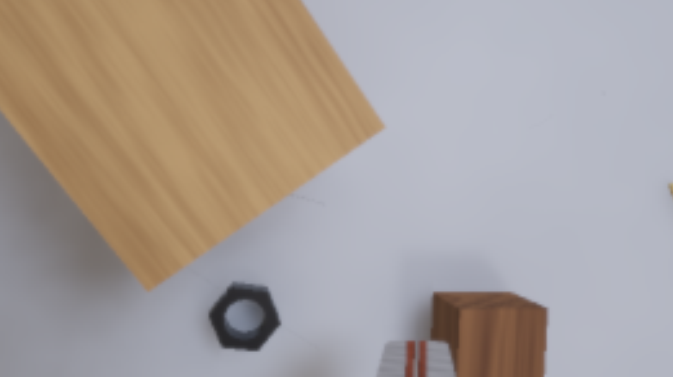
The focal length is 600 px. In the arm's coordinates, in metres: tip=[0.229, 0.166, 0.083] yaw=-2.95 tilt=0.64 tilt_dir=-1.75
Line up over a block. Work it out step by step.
Block: pixel (493, 344)
Spot straight below the gripper: (373, 302)
Offset right in the image ≈ 0.032 m
Offset up in the image ≈ -0.009 m
Image right, in the arm's axes = (cos(yaw), sin(yaw)) = (cos(-2.95), sin(-2.95)) = (-0.982, -0.190)
Image up, in the arm's axes = (-sin(yaw), cos(yaw)) = (0.190, -0.982)
Move = offset right × image right + offset up × image up = 0.032 × (-0.982, -0.190) + (-0.009) × (0.190, -0.982) = (-0.033, 0.003) m
Target = tip + move = (0.229, 0.166) + (-0.033, 0.003) = (0.196, 0.169) m
Distance to move = √((-0.033)² + 0.003²) = 0.033 m
Already lined up (within 0.02 m)? 0.033 ≥ 0.02, so no
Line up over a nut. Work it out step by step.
Nut: pixel (243, 336)
Spot straight below the gripper: (373, 302)
Offset right in the image ≈ -0.043 m
Offset up in the image ≈ -0.009 m
Image right, in the arm's axes = (cos(yaw), sin(yaw)) = (cos(-2.95), sin(-2.95)) = (-0.982, -0.190)
Image up, in the arm's axes = (-sin(yaw), cos(yaw)) = (0.190, -0.982)
Move = offset right × image right + offset up × image up = -0.043 × (-0.982, -0.190) + (-0.009) × (0.190, -0.982) = (0.041, 0.017) m
Target = tip + move = (0.229, 0.166) + (0.041, 0.017) = (0.270, 0.183) m
Distance to move = √(0.041² + 0.017²) = 0.044 m
Already lined up (within 0.02 m)? 0.044 ≥ 0.02, so no
